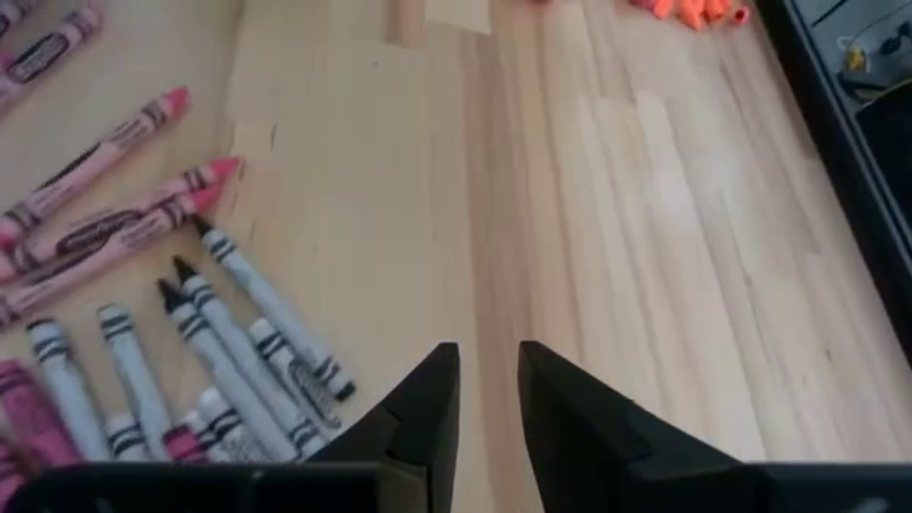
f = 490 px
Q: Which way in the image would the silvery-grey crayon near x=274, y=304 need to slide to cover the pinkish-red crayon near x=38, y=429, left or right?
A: left
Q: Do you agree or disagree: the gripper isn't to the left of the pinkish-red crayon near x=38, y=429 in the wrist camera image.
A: agree
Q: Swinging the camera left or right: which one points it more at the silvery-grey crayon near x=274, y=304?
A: left
